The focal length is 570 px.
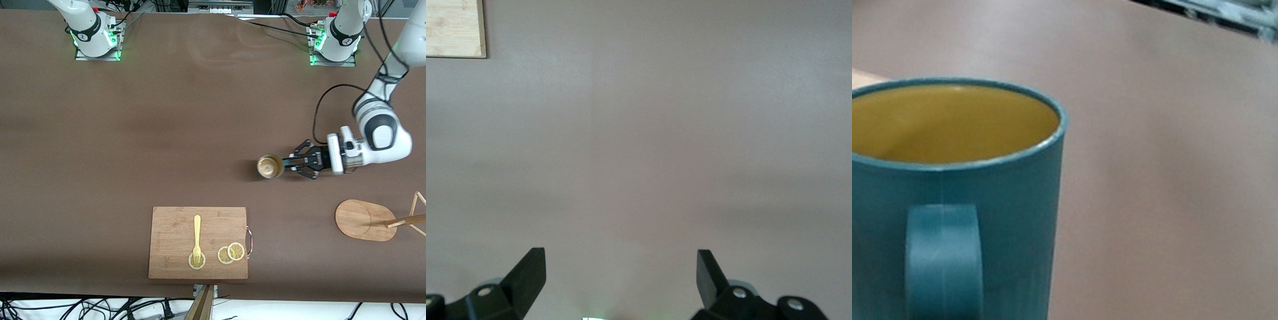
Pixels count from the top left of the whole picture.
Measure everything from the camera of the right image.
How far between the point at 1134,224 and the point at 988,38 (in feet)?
1.512

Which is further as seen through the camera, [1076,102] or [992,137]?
[1076,102]

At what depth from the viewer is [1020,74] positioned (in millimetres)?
771

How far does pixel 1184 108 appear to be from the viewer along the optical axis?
85.2 cm

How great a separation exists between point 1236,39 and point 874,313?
1.380m

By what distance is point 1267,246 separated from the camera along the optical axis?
565 mm

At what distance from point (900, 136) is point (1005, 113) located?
0.039 m

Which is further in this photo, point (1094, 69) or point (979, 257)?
point (1094, 69)

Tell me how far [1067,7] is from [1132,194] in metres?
0.737

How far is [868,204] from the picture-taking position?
0.143 metres

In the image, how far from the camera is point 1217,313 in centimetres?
44.8

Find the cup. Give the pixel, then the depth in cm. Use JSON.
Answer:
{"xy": [935, 211], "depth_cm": 13.6}

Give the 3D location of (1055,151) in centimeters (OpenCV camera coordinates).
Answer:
(-0.3, -0.2, 15.9)

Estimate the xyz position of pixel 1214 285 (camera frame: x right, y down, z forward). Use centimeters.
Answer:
(11.9, 10.1, 48.0)

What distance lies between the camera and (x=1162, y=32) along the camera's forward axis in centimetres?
125.9

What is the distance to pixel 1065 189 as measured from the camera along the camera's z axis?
540 millimetres

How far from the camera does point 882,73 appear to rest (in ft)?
2.076

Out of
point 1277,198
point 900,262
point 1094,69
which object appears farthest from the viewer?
point 1094,69
